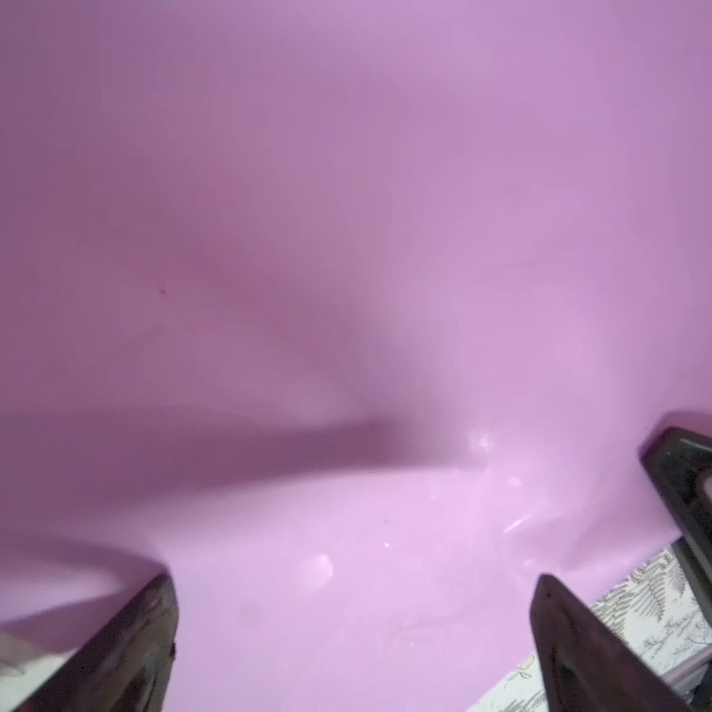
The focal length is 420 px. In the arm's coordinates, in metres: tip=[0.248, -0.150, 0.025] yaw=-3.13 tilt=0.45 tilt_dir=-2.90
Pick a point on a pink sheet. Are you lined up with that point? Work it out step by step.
Pink sheet: pixel (269, 277)
Spot straight below the gripper: (324, 544)
Error right in the image: about -0.012 m
Error up in the image: about 0.067 m
Image right, in the arm's axes = (cos(yaw), sin(yaw)) = (cos(-3.13), sin(-3.13)) = (-1.000, -0.012)
Image up, in the arm's axes = (-sin(yaw), cos(yaw)) = (0.012, -1.000)
Move = error right * image right + error up * image up = -0.012 * (-1.000, -0.012) + 0.067 * (0.012, -1.000) = (0.013, -0.067) m
New position = tip + move = (0.248, -0.150) + (0.013, -0.067) = (0.261, -0.217) m
Distance to move = sqrt(0.013^2 + (-0.067)^2) = 0.068 m
Lined up (within 0.02 m)? 0.068 >= 0.02, so no
